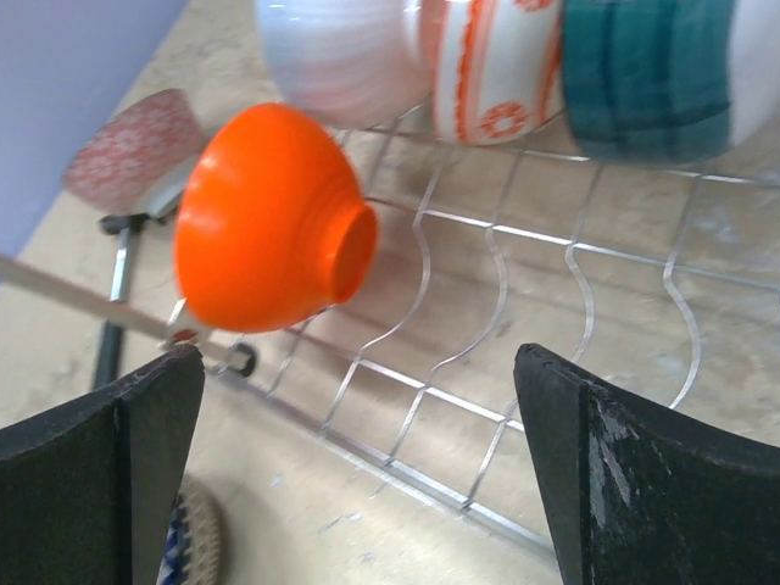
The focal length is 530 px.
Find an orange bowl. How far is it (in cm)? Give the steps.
Position in the image: (277, 228)
Edge pixels: (222, 130), (306, 317)
Size in the image = sqrt((306 - 222)^2 + (317 - 130)^2) = 205 px
Real size: about 8.7 cm
Depth = focal length * real size / size in the image = 530 * 8.7 / 205 = 22.5 cm
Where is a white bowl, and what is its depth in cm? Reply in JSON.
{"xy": [349, 67], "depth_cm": 23.9}
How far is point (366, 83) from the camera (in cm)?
24.6
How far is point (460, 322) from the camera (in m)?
0.288
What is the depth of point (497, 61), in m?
0.198
